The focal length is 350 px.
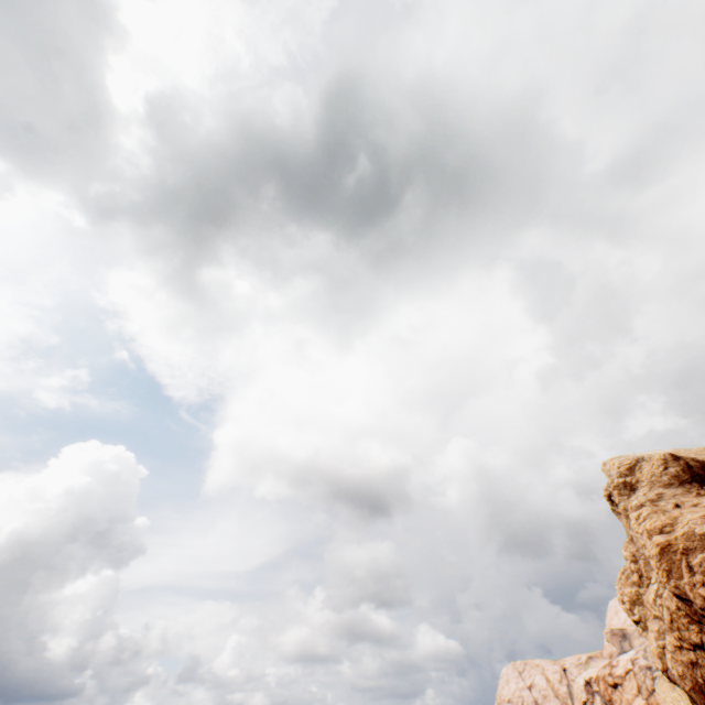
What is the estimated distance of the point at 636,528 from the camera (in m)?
31.6

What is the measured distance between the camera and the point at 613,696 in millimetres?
77688

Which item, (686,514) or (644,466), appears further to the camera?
(644,466)

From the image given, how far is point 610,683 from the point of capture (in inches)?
3098

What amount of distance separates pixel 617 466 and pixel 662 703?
198ft

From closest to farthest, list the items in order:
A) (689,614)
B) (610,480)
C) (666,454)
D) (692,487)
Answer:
1. (689,614)
2. (692,487)
3. (666,454)
4. (610,480)

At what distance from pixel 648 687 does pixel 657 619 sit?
77328mm

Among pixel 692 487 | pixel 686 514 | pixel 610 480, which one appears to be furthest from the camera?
pixel 610 480

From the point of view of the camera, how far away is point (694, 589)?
23.3 m

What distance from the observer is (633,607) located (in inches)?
1156

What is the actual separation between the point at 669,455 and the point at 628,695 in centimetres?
7969

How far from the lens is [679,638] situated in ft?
79.5

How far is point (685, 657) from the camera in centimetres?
2388

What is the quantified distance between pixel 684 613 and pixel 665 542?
431 centimetres

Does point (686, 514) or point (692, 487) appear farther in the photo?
point (692, 487)

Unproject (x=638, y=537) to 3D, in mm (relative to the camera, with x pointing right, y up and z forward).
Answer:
(25202, -16267, 31078)

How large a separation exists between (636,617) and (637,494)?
454 inches

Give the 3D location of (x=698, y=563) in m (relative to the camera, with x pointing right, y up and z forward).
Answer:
(23.19, -14.12, 23.59)

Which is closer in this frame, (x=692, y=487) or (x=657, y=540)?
(x=657, y=540)

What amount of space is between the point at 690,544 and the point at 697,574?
5.92 feet

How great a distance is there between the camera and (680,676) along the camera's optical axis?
24062mm

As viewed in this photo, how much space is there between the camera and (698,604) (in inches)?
911

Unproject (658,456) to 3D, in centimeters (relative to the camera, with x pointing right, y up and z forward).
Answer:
(3135, -1068, 3616)
